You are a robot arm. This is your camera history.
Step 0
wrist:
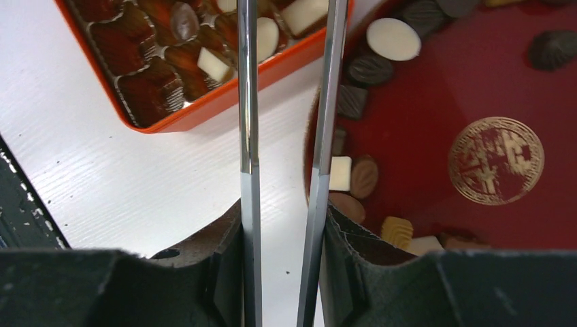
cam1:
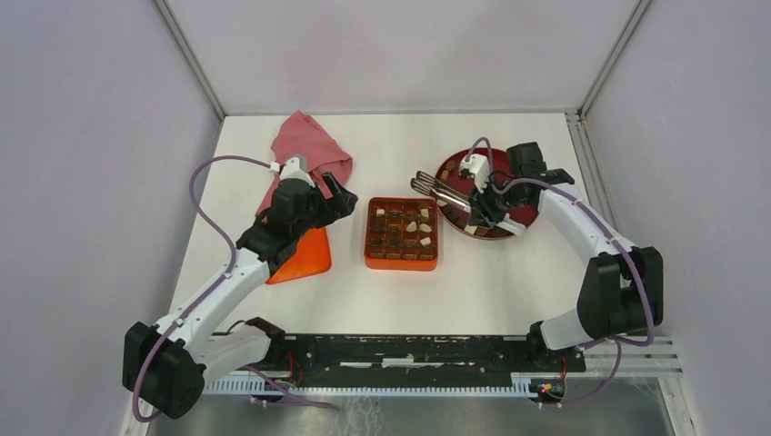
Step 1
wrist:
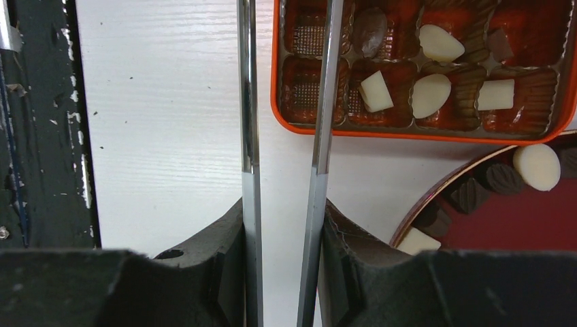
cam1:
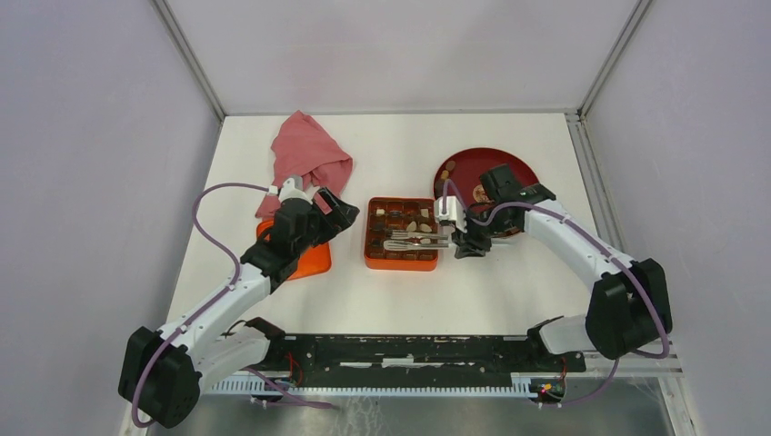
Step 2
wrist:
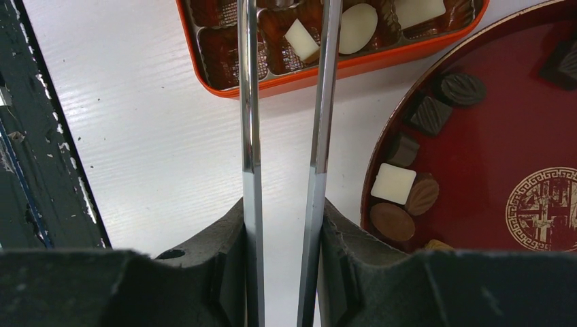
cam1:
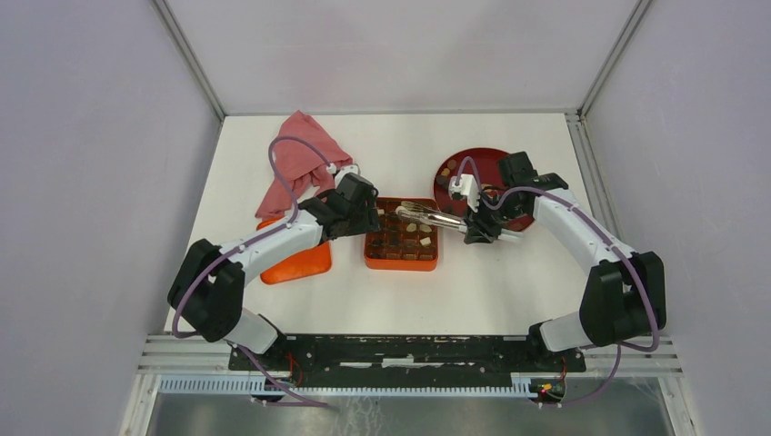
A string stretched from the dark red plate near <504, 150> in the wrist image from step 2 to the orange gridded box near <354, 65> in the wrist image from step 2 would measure 0.14 m.
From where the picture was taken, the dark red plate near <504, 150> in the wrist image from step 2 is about 0.23 m away.
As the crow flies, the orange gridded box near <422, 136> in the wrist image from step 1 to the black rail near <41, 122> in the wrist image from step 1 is 0.29 m.
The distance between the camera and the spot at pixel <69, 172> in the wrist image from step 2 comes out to 0.28 m.
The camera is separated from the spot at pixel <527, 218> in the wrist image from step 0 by 0.23 m.
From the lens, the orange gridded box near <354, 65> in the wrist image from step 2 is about 0.18 m away.
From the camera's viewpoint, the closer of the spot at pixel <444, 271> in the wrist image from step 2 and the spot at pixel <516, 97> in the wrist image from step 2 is the spot at pixel <444, 271> in the wrist image from step 2.
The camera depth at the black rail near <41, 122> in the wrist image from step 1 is 0.24 m.
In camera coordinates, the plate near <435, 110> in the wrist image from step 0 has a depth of 0.23 m.
